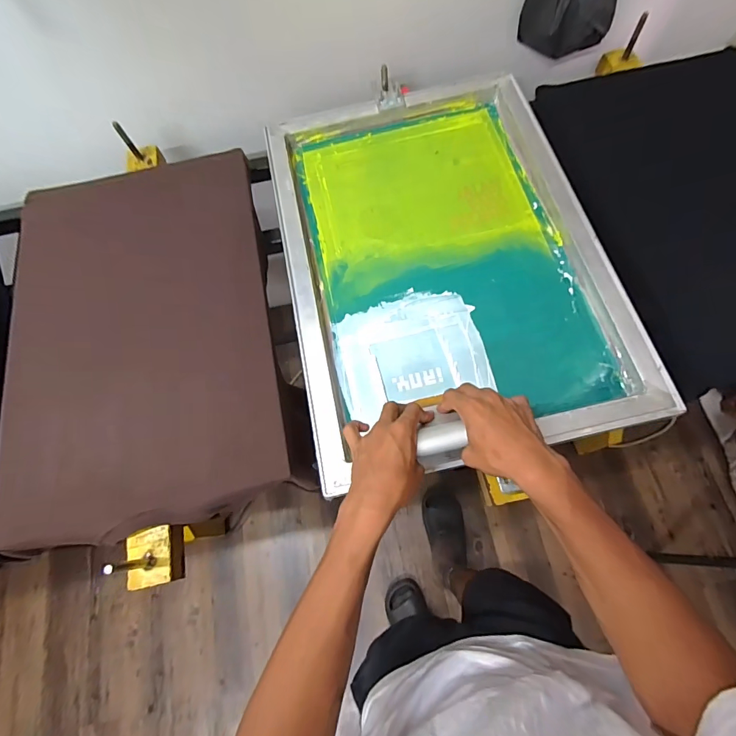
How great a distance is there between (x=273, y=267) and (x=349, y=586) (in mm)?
569

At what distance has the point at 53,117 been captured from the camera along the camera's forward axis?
1.276 meters

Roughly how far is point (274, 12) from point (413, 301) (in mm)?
721

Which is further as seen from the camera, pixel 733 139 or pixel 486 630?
pixel 733 139

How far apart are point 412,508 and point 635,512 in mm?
720

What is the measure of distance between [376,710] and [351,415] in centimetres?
36.6

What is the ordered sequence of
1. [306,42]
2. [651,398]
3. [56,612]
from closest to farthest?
[651,398] → [306,42] → [56,612]

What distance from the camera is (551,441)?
1.672 feet

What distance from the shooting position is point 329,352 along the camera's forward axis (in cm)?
58.5

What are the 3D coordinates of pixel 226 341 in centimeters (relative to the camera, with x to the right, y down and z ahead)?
(-22.4, -4.2, 64.3)

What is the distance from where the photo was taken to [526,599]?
0.657 metres

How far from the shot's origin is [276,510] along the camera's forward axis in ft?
4.455

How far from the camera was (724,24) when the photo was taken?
0.839 meters

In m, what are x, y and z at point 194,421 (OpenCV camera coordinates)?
(-0.250, 0.079, 0.581)

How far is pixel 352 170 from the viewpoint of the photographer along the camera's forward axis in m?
0.711

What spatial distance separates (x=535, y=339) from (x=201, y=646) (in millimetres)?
1337

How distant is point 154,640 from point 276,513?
504 millimetres

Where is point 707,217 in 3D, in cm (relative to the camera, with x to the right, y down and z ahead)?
(66.5, -29.4, 76.5)

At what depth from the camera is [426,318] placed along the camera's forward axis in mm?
595

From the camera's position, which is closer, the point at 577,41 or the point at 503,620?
the point at 503,620

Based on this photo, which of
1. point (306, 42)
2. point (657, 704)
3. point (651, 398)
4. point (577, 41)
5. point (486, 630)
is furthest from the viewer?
point (306, 42)

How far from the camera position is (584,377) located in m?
0.547

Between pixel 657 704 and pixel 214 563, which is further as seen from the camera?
pixel 214 563
